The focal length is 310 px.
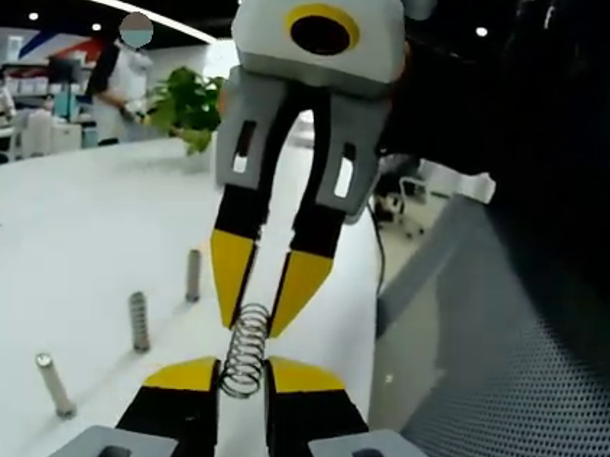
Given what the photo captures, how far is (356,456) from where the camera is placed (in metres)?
0.053

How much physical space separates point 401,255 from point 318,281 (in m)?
2.604

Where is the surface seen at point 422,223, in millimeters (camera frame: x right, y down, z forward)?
(1420, -48, 3485)

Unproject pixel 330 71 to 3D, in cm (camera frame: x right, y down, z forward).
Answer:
(1.4, -7.0, 12.6)

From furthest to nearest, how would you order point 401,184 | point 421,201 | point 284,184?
point 421,201
point 401,184
point 284,184

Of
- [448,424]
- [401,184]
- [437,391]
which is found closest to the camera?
[448,424]

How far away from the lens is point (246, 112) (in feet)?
0.460

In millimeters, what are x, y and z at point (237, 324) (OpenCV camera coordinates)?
(-31, 46, 138)

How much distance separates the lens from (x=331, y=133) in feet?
0.472

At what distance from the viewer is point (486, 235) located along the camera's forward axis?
259 millimetres

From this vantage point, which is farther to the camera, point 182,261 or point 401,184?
point 401,184

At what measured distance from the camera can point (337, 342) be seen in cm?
29.2

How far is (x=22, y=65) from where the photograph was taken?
254.0 cm

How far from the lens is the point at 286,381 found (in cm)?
8.7

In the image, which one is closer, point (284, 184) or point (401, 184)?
point (284, 184)

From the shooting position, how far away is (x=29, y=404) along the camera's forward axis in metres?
0.124

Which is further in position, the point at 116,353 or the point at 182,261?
the point at 182,261

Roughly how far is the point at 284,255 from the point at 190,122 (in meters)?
0.602

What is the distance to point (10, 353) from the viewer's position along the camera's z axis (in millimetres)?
152

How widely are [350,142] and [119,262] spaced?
338mm

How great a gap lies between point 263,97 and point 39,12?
553.6cm

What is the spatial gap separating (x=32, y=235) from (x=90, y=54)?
5261 millimetres

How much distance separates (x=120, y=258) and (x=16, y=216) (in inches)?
11.62
